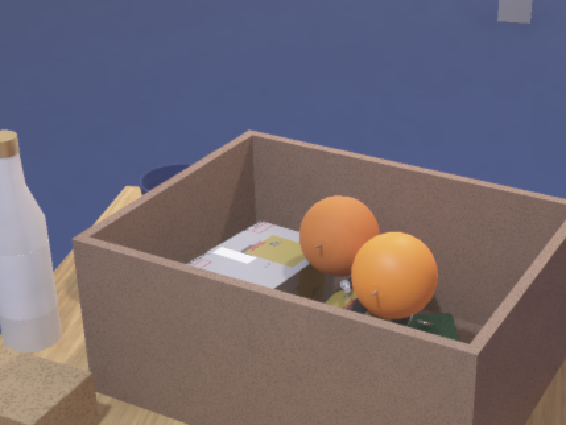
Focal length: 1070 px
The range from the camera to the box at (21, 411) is 95.6 centimetres.
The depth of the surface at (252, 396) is 96.5 centimetres.
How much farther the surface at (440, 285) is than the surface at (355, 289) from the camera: 19.1 centimetres.
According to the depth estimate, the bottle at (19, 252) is 109.3 centimetres from the camera.
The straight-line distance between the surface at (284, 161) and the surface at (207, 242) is 12.5 centimetres.
